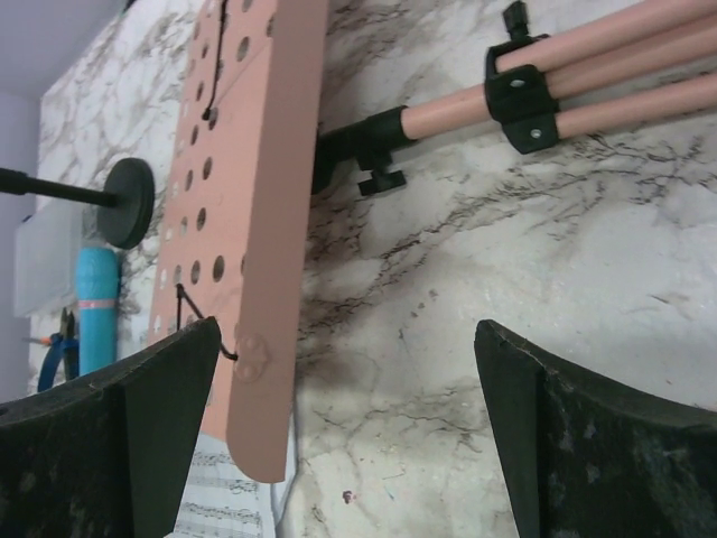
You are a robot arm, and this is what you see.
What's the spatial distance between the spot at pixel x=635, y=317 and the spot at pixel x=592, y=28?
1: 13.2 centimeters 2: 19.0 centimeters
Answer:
1
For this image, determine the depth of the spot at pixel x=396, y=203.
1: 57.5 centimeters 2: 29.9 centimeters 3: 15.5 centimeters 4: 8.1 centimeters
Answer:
2
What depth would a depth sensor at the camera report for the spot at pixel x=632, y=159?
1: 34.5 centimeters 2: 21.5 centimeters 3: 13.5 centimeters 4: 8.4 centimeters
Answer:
2
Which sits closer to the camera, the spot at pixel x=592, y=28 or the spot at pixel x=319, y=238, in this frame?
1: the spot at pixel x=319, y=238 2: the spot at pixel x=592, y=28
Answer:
2
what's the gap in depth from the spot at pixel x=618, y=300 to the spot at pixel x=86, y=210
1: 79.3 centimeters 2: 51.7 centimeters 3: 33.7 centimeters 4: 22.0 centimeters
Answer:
3
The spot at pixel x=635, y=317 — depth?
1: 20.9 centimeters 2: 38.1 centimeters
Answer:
1
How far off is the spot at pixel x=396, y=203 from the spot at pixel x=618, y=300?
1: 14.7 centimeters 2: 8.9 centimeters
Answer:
1
